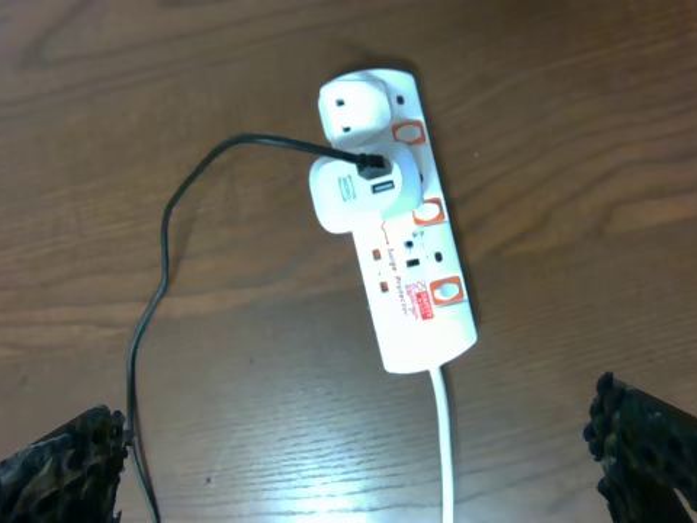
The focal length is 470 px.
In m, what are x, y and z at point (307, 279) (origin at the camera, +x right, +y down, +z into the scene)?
(-0.031, 0.014, 0.353)

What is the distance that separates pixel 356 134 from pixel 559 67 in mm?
149

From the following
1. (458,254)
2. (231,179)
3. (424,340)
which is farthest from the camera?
(231,179)

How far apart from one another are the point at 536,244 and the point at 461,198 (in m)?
0.061

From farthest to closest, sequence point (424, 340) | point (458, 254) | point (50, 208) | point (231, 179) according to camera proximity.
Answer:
point (50, 208) → point (231, 179) → point (458, 254) → point (424, 340)

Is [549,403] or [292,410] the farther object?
[292,410]

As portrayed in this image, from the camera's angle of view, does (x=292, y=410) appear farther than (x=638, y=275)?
Yes

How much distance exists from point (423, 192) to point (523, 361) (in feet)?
0.447

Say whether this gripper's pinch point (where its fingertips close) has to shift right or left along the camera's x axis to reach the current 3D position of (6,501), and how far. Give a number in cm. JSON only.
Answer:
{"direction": "left", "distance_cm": 4.5}

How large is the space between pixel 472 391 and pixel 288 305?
0.147 m

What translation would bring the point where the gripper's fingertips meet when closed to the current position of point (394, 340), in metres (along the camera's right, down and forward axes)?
(0.033, 0.019, 0.223)

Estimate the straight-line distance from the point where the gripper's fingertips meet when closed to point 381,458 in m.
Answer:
0.274

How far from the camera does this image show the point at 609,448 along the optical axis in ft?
0.293

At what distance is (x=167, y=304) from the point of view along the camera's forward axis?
1.219 feet

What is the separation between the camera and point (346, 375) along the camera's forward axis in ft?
1.144

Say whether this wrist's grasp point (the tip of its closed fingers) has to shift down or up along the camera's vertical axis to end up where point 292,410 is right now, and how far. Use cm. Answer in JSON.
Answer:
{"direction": "down", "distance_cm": 7.8}

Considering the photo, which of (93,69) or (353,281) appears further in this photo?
(93,69)

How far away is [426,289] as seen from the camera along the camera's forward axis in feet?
1.029

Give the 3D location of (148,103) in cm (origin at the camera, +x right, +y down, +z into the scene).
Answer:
(-16.1, -12.7, 37.4)

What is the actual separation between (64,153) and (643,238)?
448 mm

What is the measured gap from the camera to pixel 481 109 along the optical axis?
0.334 meters

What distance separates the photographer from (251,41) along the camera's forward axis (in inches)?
14.19

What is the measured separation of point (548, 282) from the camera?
0.327m

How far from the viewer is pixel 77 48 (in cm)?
38.5

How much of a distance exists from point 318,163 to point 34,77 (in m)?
0.284

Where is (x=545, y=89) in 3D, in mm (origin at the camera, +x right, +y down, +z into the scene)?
(136, -119, 327)

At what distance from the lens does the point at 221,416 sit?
36.4 centimetres
